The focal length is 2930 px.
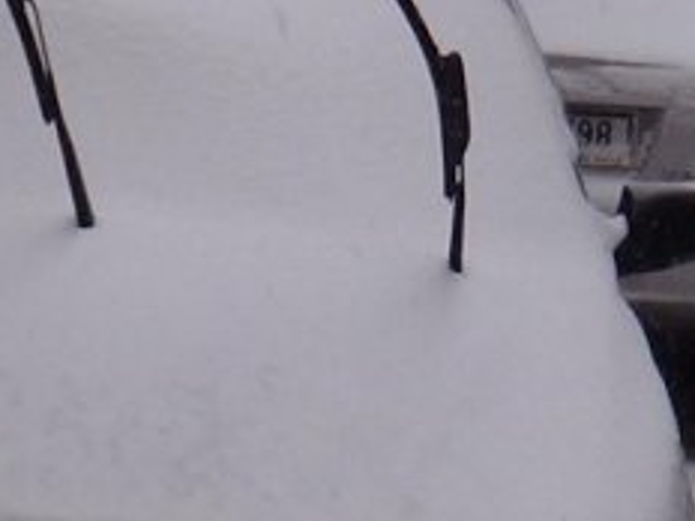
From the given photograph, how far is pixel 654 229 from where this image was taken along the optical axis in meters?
4.96

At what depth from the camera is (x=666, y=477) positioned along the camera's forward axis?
3.93 m

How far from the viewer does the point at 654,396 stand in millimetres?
4170

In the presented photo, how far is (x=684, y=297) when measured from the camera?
24.1ft

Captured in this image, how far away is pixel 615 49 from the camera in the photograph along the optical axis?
25.2 ft

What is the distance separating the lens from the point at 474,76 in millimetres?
5018

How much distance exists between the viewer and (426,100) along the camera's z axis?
4.78 m
